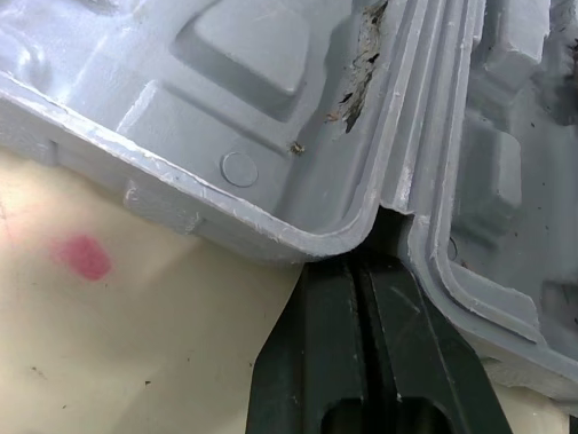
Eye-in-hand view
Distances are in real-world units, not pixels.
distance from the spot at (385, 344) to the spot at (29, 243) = 6.0 cm
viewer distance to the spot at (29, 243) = 7.5 cm
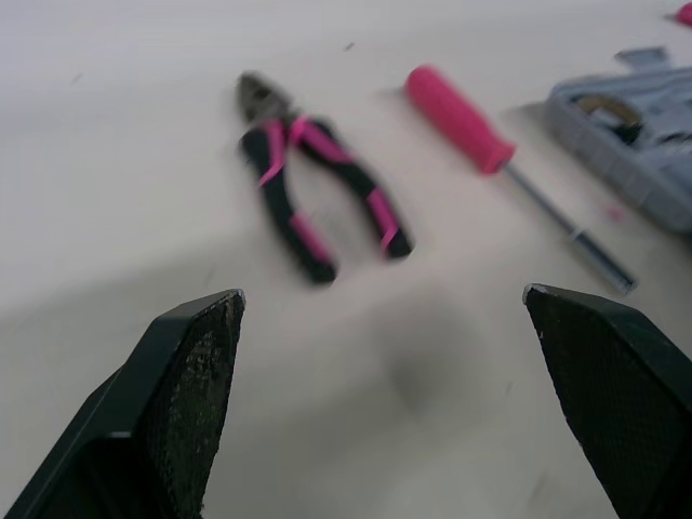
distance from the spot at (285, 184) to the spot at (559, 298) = 12.8 cm
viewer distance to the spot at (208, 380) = 7.7 cm
